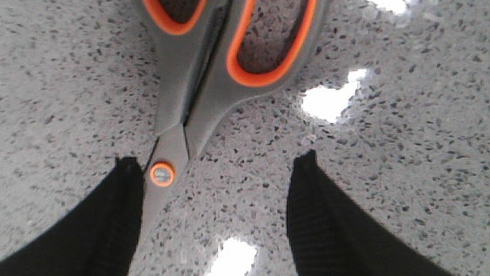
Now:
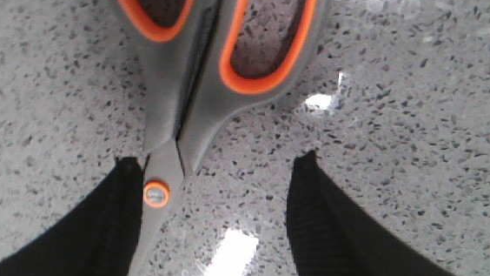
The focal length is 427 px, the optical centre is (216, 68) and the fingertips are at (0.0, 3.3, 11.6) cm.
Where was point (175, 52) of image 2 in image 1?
[187, 45]
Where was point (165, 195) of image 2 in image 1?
[170, 175]
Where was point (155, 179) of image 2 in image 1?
[163, 160]
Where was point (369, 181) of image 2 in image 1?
[358, 175]
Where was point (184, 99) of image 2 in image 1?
[194, 88]
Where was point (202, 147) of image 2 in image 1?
[207, 134]
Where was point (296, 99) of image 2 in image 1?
[295, 95]
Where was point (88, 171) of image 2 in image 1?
[101, 151]
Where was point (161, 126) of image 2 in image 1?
[171, 112]
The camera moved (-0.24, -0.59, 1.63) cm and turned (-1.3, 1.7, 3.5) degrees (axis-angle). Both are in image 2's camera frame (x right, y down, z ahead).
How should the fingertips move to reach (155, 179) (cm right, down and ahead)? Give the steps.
Same point in image 1: (163, 160)
Lens distortion: small
Without the rotation = (163, 160) rotated by (1.3, -1.7, -3.5) degrees = (156, 154)
Parallax in y = 154 − 179 = -25 px
Pixels from centre = 154 − 68 = 86 px
Depth = (focal length × move down − pixels from centre × move ahead) ÷ parallax = (427 × (-0.59) − 86 × 1.63) ÷ (-25) = (-251.93 − 140.18) ÷ (-25) = -392.11 ÷ (-25) = 15.7 cm
Right of the camera = (x − centre x) × depth ÷ focal length = (155 − 216) × 15.7 ÷ 427 = -2.2 cm
Down from the camera = (y − centre y) × depth ÷ focal length = (179 − 68) × 15.7 ÷ 427 = 4.1 cm
Offset = (right, down, depth) − fingertips = (-2.2, 4.1, 15.7) − (0.0, 3.3, 11.6) = (-2.2, 0.8, 4.1) cm
Between the fingers? no
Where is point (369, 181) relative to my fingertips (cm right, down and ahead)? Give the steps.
Same point in image 1: (358, 175)
Lens distortion: small
Without the rotation = (358, 175) rotated by (1.3, -1.7, -3.5) degrees = (349, 155)
Parallax in y = 155 − 181 = -26 px
Pixels from centre = 155 − 68 = 87 px
Depth = (focal length × move down − pixels from centre × move ahead) ÷ parallax = (427 × (-0.59) − 87 × 1.63) ÷ (-26) = (-251.93 − 141.81) ÷ (-26) = -393.74 ÷ (-26) = 15.1 cm
Right of the camera = (x − centre x) × depth ÷ focal length = (369 − 216) × 15.1 ÷ 427 = 5.4 cm
Down from the camera = (y − centre y) × depth ÷ focal length = (181 − 68) × 15.1 ÷ 427 = 4.0 cm
Offset = (right, down, depth) − fingertips = (5.4, 4.0, 15.1) − (0.0, 3.3, 11.6) = (5.4, 0.7, 3.5) cm
Between the fingers? no
